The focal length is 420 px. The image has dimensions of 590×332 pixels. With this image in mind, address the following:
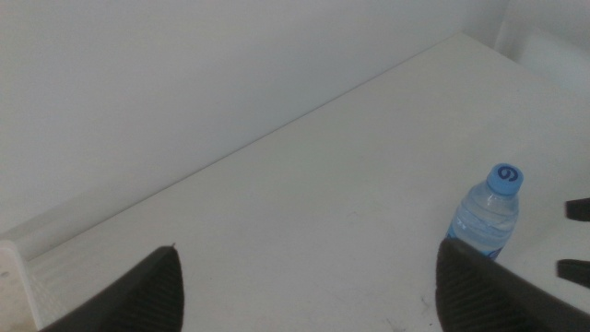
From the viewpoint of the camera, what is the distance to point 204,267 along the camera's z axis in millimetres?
569

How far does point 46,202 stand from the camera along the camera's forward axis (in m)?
0.555

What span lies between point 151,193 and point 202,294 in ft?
0.645

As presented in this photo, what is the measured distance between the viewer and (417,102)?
741mm

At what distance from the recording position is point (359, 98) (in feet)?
2.495

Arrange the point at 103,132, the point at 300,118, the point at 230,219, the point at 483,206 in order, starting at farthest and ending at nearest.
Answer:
1. the point at 300,118
2. the point at 230,219
3. the point at 103,132
4. the point at 483,206

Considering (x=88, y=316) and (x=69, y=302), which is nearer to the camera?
(x=88, y=316)

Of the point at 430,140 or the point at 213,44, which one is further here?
the point at 430,140

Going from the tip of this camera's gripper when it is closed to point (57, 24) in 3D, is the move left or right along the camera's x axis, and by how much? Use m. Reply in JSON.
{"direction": "left", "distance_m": 0.249}

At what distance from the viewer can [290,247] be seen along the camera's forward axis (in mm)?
578

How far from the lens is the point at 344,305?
0.521 meters

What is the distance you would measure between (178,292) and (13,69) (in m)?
0.428

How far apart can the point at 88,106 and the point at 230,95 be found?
0.194 m

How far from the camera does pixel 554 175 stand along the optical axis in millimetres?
619

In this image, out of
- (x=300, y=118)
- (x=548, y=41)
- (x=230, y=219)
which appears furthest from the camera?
(x=548, y=41)

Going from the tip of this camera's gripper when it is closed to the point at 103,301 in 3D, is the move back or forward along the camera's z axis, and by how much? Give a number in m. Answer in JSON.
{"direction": "back", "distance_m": 0.034}

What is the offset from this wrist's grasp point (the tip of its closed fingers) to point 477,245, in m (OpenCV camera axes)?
(0.198, 0.060, 0.358)

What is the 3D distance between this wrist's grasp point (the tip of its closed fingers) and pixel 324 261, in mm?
453

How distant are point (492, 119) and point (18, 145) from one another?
68.4 cm

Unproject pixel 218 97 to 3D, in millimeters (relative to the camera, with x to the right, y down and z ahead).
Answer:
(-117, -103, 608)

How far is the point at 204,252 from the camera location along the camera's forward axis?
1.917 feet

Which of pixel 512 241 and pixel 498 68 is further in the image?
pixel 498 68

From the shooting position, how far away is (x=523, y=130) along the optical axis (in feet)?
2.234

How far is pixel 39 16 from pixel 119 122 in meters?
0.160

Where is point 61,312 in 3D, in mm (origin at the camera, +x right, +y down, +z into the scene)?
(-289, 175, 508)

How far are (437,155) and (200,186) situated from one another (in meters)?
0.378

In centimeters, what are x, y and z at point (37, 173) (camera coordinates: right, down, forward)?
(-32.5, 0.7, 52.0)
